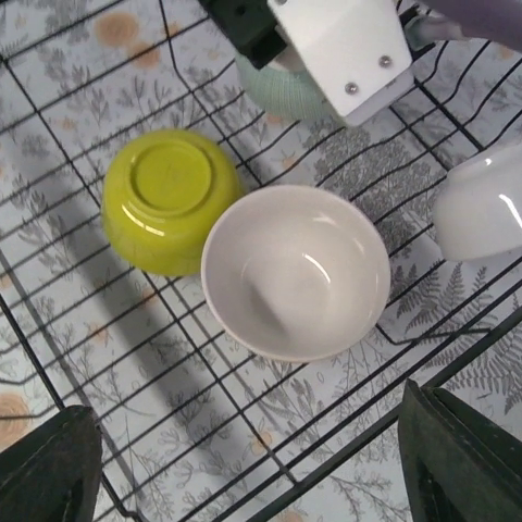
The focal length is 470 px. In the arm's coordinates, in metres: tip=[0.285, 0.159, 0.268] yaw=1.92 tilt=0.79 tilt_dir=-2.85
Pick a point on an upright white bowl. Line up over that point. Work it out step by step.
Upright white bowl: pixel (297, 272)
Where the gripper would land: (232, 432)
Gap right in the picture ~ 0.046 m
Gap up in the picture ~ 0.110 m
Picture right, in the arm's axes = (cos(yaw), sin(yaw)) = (cos(1.92), sin(1.92)) = (-0.342, 0.940)
Picture up, in the arm's axes = (-sin(yaw), cos(yaw)) = (-0.940, -0.342)
Move = gap right * picture right + gap up * picture up = 0.046 * (-0.342, 0.940) + 0.110 * (-0.940, -0.342) = (-0.119, 0.006) m
Goal = tip + move = (0.285, 0.159) + (-0.119, 0.006) = (0.166, 0.165) m
Length of the move = sqrt((-0.119)**2 + 0.006**2) = 0.119 m
Lined up before moving (within 0.02 m)? 0.119 >= 0.02, so no
